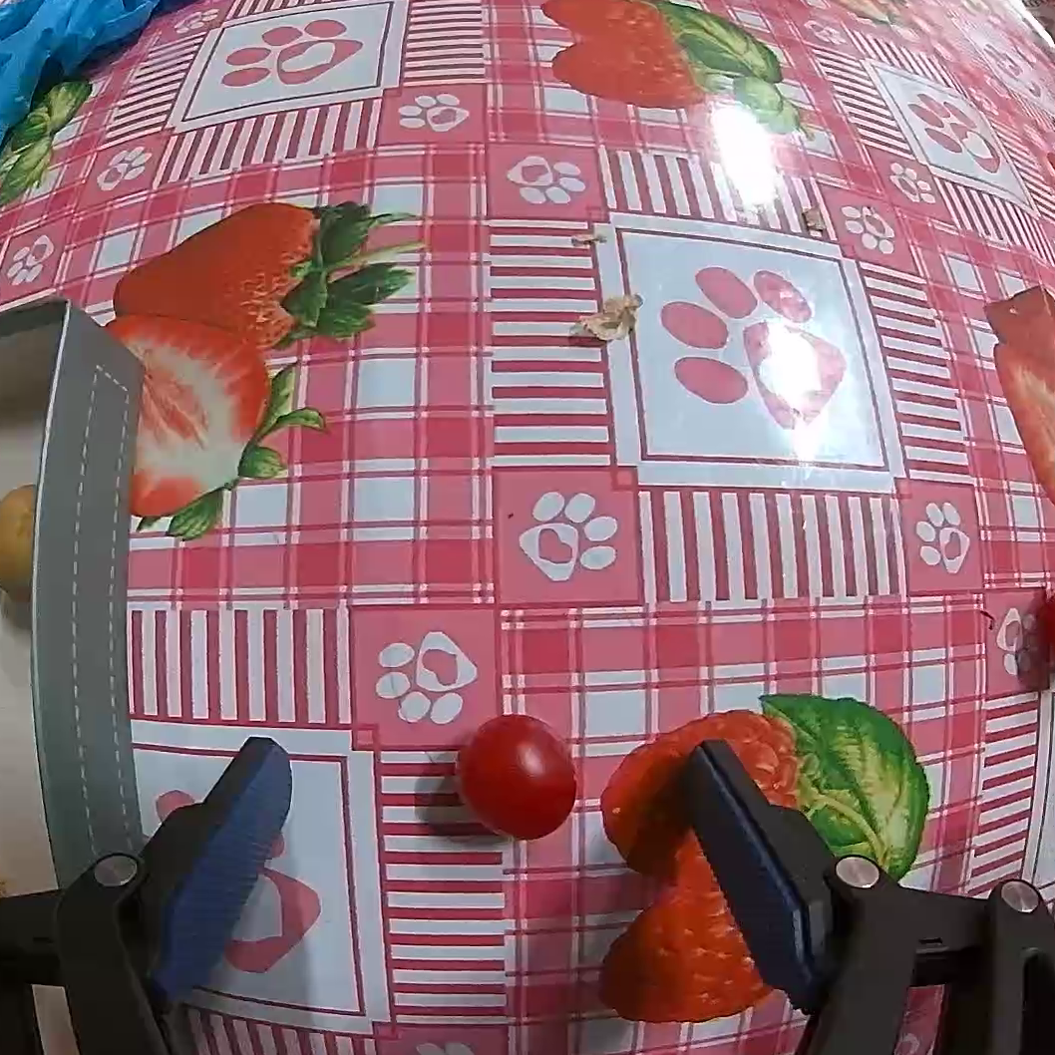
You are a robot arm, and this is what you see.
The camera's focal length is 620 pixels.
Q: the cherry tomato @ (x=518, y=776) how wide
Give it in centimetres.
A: 2.1 cm
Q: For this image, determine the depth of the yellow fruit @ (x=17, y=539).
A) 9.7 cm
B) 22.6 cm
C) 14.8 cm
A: A)
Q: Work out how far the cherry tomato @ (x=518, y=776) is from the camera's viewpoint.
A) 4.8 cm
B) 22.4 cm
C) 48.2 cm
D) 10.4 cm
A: D)
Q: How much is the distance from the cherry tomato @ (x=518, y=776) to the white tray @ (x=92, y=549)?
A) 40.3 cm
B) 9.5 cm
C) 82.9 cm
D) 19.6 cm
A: B)
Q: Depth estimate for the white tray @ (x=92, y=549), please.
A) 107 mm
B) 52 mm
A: A)
